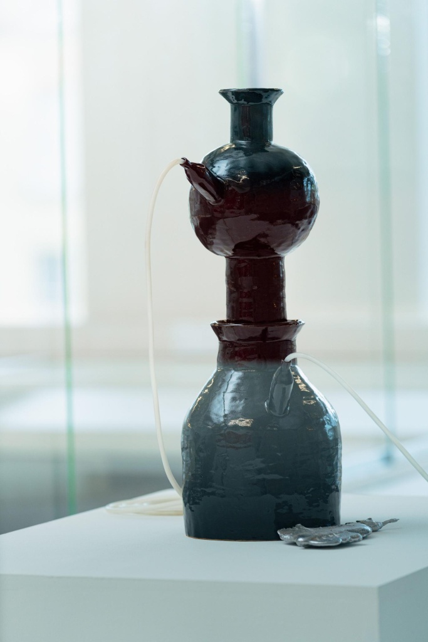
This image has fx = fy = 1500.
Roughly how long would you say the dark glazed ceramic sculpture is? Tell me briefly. Maybe 0.50 m.
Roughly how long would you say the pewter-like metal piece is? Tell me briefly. Maybe 0.13 m.
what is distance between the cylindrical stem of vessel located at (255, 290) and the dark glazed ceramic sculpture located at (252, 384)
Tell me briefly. About 0.11 m.
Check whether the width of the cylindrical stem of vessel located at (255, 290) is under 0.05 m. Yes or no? no
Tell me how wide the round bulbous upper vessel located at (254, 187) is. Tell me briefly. About 0.14 m, judging by the image.
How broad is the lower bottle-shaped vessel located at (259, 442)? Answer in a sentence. That'd be about 0.18 m.
